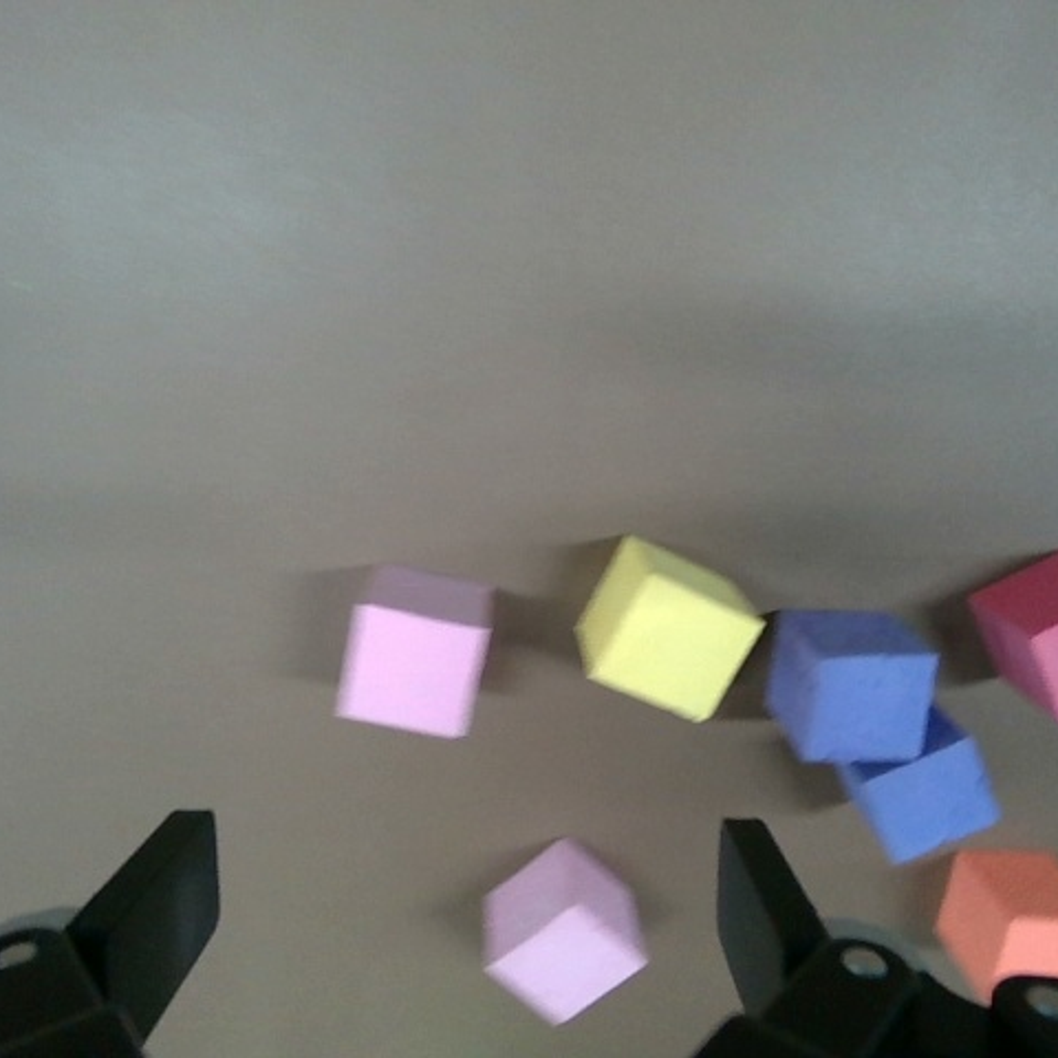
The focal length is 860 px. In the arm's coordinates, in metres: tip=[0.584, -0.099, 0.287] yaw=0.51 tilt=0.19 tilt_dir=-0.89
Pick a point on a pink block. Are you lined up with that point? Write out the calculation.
Pink block: at (411, 653)
Going straight down, the gripper lands at: (483, 502)
Offset right in the picture ~ -0.036 m
Offset up in the picture ~ -0.058 m
Picture right, in the arm's axes = (cos(yaw), sin(yaw)) = (cos(0.51), sin(0.51)) = (0.873, 0.488)
Picture up, in the arm's axes = (-sin(yaw), cos(yaw)) = (-0.488, 0.873)
Move = offset right * picture right + offset up * picture up = -0.036 * (0.873, 0.488) + (-0.058) * (-0.488, 0.873) = (-0.003, -0.068) m
Target = tip + move = (0.584, -0.099) + (-0.003, -0.068) = (0.581, -0.167) m
Distance to move = sqrt((-0.003)**2 + (-0.068)**2) = 0.068 m
Lined up (within 0.02 m)? 0.068 >= 0.02, so no
